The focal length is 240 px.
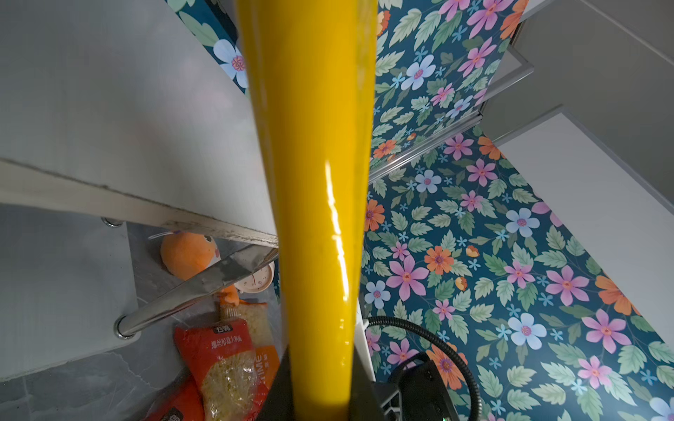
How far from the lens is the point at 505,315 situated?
0.686 meters

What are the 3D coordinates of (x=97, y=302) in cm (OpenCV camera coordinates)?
(-29.4, 10.8, 30.5)

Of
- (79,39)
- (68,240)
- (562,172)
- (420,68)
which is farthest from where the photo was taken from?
(562,172)

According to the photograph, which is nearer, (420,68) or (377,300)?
(420,68)

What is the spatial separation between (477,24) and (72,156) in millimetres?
705

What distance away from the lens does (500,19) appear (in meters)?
0.520

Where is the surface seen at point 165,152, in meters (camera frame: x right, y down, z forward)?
(-0.076, -0.028, 0.114)

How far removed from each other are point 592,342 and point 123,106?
1012 millimetres

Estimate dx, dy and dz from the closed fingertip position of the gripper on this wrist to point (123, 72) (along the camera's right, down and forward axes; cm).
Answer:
(-9.2, -11.3, 1.5)

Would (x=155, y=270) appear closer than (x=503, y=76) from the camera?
Yes

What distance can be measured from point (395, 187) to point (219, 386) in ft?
2.504

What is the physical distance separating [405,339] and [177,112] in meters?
0.837

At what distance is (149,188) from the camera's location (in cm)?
9.7

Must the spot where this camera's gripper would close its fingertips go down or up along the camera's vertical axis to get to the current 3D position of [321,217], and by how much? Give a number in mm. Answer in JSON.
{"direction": "up", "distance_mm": 50}

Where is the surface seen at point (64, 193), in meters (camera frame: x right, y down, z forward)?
(-0.081, -0.006, 0.073)

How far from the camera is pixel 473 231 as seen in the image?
770 mm

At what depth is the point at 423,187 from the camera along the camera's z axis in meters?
0.859

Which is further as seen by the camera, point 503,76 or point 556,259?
point 503,76

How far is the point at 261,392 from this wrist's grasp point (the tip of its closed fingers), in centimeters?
51.2

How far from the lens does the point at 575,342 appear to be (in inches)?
24.61

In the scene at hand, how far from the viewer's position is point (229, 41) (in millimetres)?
374

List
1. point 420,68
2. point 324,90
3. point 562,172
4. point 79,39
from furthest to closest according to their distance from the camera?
point 562,172
point 420,68
point 79,39
point 324,90

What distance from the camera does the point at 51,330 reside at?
0.256 metres

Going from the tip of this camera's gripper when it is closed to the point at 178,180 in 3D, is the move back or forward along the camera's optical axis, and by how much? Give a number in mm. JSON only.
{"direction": "forward", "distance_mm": 20}

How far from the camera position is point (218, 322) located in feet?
1.839

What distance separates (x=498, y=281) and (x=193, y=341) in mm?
822

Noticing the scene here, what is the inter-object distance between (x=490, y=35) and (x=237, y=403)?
0.779 m
